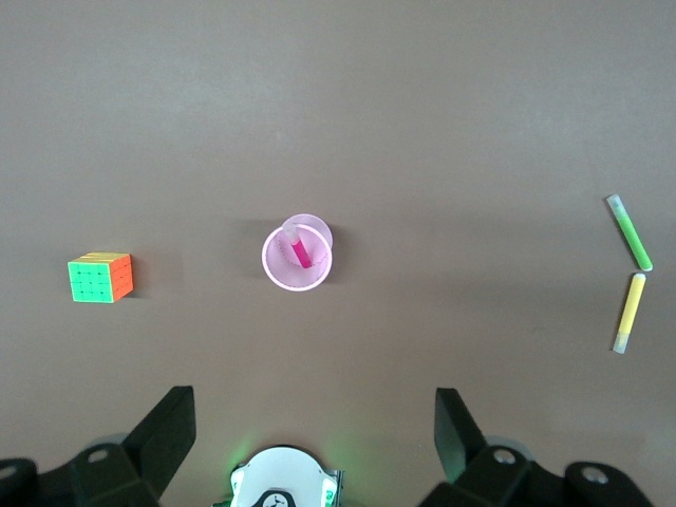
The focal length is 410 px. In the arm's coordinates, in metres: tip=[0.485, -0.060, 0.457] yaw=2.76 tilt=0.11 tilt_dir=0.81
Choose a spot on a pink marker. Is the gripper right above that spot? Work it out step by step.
Pink marker: at (289, 229)
Going straight down, the gripper lands at: (347, 239)
Gap right in the image ~ -0.067 m
Gap up in the image ~ 0.031 m
Image right, in the arm's axes = (cos(yaw), sin(yaw)) = (cos(2.76), sin(2.76)) = (-0.928, 0.372)
Image up, in the arm's axes = (-sin(yaw), cos(yaw)) = (-0.372, -0.928)
Move = gap right * image right + gap up * image up = -0.067 * (-0.928, 0.372) + 0.031 * (-0.372, -0.928) = (0.051, -0.054) m
New position = tip + move = (0.485, -0.060) + (0.051, -0.054) = (0.536, -0.114) m
Distance to move = sqrt(0.051**2 + (-0.054)**2) = 0.074 m
Lined up (within 0.02 m)? 0.074 >= 0.02, so no
